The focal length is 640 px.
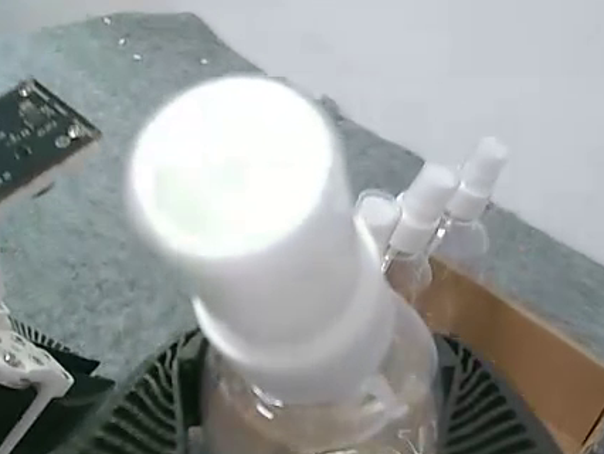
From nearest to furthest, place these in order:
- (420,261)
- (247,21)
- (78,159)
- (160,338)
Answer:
(78,159)
(420,261)
(160,338)
(247,21)

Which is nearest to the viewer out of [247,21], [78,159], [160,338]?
[78,159]

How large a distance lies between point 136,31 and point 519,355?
556 mm

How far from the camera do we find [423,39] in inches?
21.48

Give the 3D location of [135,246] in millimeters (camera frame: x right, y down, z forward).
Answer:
(-109, 12, 430)

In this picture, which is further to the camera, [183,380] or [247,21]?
[247,21]

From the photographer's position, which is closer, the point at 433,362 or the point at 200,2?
the point at 433,362

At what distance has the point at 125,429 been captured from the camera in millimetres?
98

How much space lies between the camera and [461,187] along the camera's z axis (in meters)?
0.30

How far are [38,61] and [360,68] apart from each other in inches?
12.06

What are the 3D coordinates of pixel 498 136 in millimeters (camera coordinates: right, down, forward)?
(164, -75, 522)

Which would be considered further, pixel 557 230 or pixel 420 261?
pixel 557 230

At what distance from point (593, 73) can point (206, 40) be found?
435mm

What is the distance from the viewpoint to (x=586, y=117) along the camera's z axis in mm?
466

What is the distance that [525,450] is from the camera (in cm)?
9.0

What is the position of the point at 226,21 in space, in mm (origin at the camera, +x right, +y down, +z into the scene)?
(-85, -230, 723)

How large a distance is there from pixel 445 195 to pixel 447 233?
0.221 feet

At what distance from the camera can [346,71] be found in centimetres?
61.8

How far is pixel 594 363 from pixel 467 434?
0.26 metres

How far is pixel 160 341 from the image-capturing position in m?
0.37

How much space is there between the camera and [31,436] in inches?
9.00

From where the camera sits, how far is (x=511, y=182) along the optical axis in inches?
20.74
